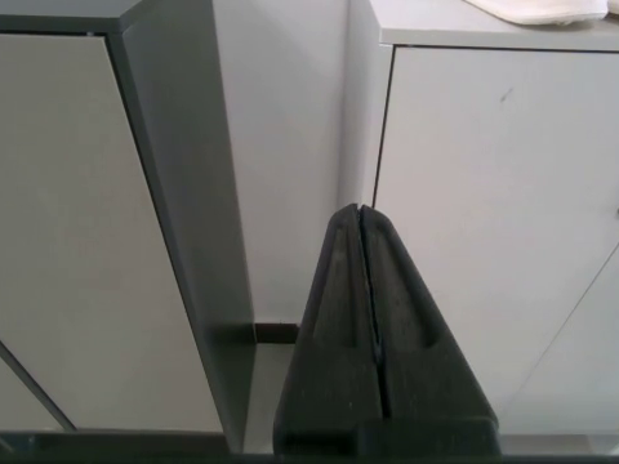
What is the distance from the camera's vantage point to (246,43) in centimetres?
53.2

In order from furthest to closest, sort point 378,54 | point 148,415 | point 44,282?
point 148,415, point 44,282, point 378,54

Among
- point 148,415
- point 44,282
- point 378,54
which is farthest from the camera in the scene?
point 148,415

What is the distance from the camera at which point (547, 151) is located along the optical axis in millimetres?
330

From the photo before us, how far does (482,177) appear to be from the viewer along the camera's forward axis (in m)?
0.346

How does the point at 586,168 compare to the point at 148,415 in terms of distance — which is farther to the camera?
the point at 148,415

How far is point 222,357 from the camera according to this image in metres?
0.583

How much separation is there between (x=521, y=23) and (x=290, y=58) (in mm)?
315

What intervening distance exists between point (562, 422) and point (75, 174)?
2.339ft

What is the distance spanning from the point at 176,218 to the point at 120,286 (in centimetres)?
10.1

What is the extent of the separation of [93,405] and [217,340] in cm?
20.1

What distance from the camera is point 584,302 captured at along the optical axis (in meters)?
0.439

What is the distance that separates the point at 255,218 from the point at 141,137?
0.372 metres

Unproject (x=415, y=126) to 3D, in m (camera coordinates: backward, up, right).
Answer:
(-0.321, 0.081, 0.082)

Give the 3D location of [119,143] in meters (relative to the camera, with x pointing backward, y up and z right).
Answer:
(-0.328, 0.068, -0.145)

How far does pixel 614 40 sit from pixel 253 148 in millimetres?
447

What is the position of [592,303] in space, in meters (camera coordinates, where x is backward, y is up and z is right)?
(-0.441, -0.078, 0.307)

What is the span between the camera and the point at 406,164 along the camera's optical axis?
34.1 centimetres

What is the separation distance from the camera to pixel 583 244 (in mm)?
389

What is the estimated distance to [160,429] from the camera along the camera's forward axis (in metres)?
0.629

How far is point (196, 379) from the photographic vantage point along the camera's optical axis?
0.536 meters

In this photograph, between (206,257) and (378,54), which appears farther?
(206,257)

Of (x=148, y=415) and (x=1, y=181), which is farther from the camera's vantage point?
(x=148, y=415)
